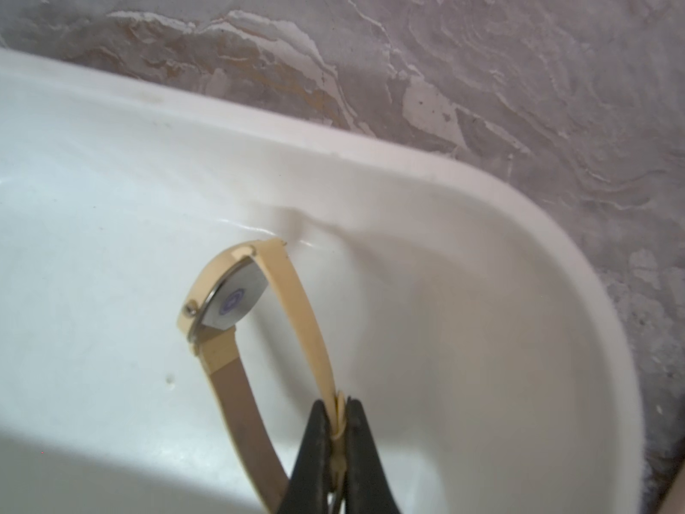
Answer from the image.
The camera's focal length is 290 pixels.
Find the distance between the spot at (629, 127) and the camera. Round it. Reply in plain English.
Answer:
13 cm, roughly.
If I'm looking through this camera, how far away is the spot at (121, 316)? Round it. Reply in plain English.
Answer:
It's 12 cm away.
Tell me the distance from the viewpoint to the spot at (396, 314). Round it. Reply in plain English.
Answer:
Maybe 12 cm.
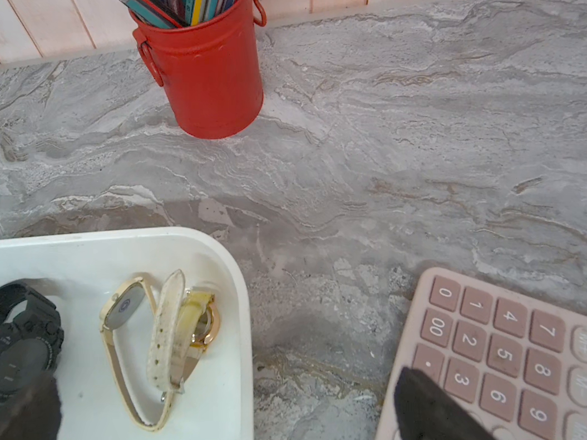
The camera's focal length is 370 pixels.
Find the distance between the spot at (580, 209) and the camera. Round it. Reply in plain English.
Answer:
30 cm, roughly.
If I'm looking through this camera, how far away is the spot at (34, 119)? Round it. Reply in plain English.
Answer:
It's 37 cm away.
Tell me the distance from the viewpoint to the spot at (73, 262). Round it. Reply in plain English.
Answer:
Maybe 24 cm.
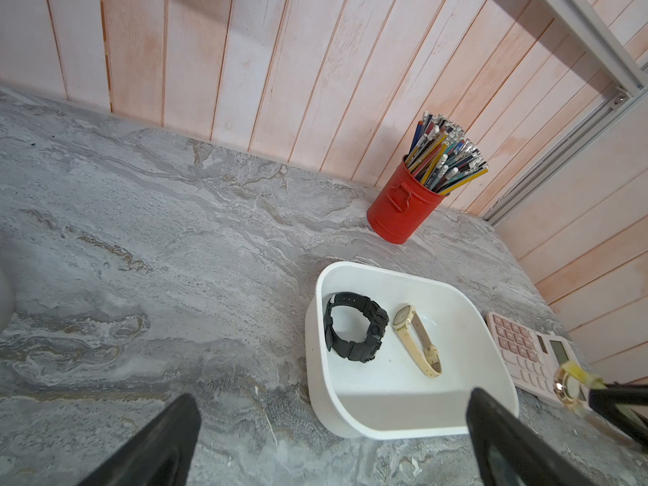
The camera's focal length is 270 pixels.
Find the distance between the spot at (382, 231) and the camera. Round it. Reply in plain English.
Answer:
47 cm, roughly.
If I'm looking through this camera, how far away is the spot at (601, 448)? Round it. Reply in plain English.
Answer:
It's 39 cm away.
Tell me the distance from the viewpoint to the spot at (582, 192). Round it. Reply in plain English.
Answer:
Maybe 61 cm.
